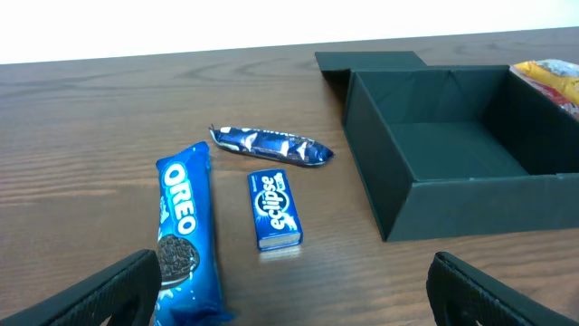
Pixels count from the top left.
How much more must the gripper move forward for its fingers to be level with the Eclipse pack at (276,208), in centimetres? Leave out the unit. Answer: 14.7
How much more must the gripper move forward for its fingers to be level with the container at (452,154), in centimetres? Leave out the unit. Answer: 25.4
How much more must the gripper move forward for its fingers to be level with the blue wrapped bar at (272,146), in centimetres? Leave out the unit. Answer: 23.1
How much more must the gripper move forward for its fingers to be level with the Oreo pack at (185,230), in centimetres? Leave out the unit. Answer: 10.7
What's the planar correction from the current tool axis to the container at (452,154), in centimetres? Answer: right: 19.6; down: 7.5
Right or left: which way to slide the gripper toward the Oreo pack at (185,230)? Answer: left
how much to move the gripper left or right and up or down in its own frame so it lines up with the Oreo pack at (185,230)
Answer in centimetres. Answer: left: 8.0; down: 7.2
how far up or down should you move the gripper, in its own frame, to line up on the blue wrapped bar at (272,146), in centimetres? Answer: down: 5.5
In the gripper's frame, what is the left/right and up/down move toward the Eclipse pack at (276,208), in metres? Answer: left: 0.013; down: 0.080
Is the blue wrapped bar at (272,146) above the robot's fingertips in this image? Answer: yes
